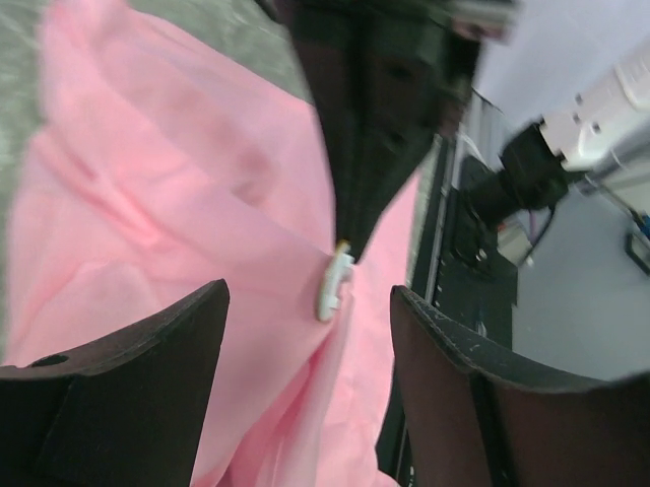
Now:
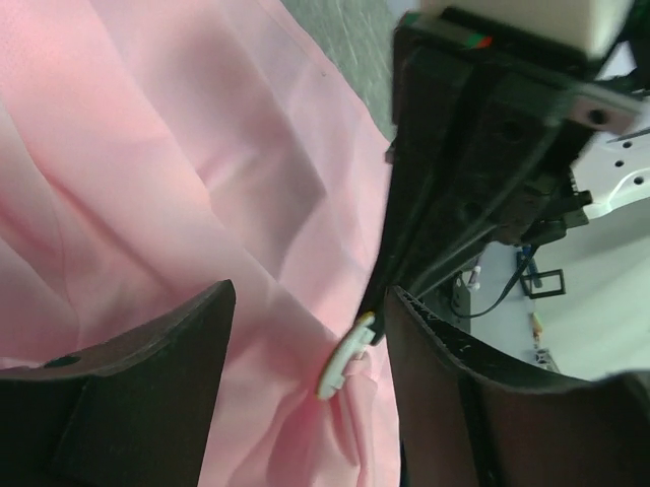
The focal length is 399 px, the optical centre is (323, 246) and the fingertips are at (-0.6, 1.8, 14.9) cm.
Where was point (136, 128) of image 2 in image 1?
[165, 161]
